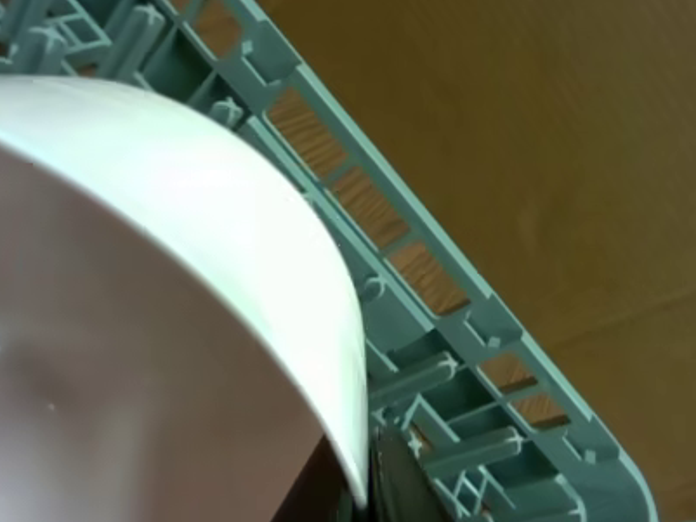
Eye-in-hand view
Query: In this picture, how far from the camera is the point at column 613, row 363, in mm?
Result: It's 470 millimeters away.
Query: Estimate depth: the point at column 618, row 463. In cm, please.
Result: Its depth is about 32.6 centimeters.
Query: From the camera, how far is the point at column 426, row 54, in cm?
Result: Maybe 42.5 centimeters.
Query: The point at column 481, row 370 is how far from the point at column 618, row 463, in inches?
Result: About 3.8 inches, straight-line.
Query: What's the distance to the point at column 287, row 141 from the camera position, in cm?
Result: Its depth is about 31.8 centimeters.
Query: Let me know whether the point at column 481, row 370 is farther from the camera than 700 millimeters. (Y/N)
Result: N
